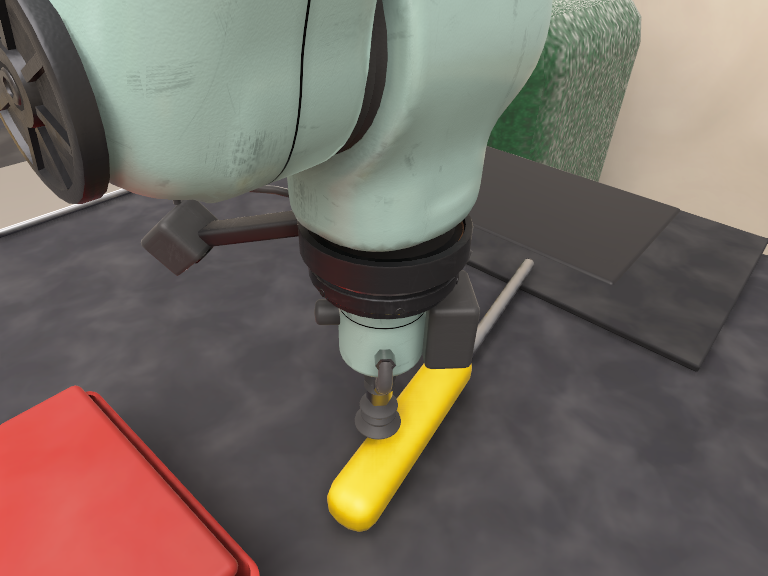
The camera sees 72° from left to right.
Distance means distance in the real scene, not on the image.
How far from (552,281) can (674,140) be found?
1250mm

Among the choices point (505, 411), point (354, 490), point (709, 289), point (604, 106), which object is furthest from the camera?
point (604, 106)

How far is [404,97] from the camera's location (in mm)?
131

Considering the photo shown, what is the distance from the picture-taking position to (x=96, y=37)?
8.6 centimetres

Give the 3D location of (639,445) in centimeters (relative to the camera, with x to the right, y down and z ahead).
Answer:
(15.0, 9.3, 31.1)

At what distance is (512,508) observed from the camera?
276 millimetres

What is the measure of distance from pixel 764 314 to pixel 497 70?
0.381 m

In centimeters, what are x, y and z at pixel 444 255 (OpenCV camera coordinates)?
(2.2, -1.2, 19.0)

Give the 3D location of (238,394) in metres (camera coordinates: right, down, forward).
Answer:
(-0.091, 0.067, 0.332)

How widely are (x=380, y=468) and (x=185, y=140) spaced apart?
203 mm

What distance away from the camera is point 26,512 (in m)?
0.206

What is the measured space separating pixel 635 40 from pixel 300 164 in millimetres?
1219

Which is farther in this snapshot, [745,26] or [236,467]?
[745,26]

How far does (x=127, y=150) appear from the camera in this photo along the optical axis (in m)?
0.102

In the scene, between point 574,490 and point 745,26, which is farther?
point 745,26

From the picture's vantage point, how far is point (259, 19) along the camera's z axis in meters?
0.092

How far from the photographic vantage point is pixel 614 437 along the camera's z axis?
31.5 cm

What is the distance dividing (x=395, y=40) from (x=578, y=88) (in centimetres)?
96.9

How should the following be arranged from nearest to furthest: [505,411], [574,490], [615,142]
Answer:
[574,490] < [505,411] < [615,142]

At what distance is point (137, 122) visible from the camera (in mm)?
97

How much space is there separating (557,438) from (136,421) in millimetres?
250

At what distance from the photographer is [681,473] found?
0.974ft

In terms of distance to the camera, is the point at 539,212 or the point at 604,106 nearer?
the point at 539,212
